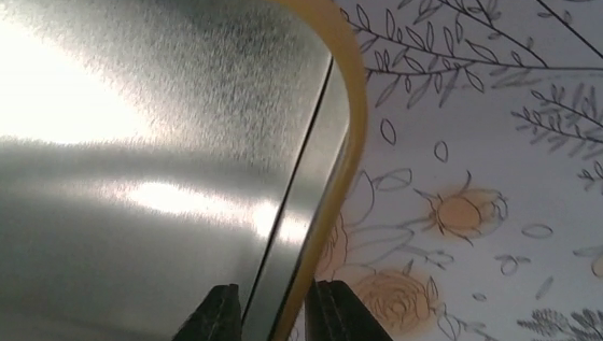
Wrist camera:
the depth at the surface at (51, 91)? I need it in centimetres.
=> Roughly 11.8 cm from the viewpoint.
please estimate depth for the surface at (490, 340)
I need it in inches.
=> Around 6.2 in.
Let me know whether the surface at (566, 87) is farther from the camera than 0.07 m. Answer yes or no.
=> Yes
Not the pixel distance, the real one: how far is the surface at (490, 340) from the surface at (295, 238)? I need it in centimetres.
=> They're about 7.4 cm apart.
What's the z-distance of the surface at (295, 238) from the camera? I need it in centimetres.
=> Approximately 13.9 cm.
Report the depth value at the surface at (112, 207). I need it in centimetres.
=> 13.6 cm or so.
